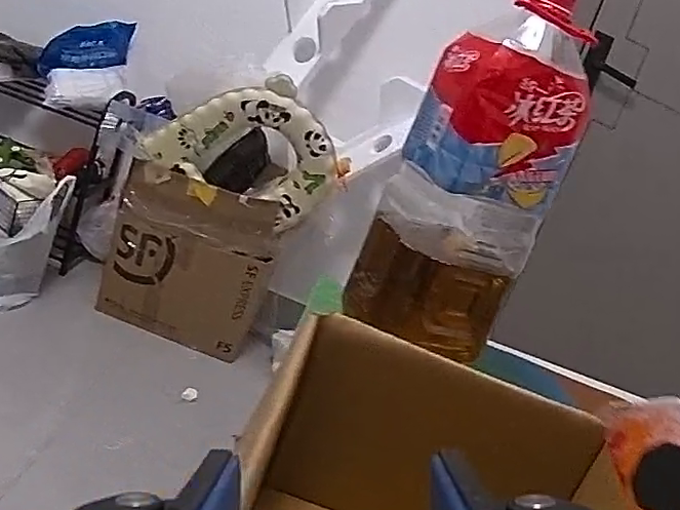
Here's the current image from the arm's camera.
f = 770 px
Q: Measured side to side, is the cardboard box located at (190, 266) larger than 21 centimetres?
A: Yes.
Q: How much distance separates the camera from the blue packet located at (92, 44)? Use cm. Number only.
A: 184.9
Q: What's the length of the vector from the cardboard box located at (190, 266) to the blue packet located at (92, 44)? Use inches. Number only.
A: 25.9
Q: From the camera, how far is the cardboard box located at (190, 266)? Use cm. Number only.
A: 176.7
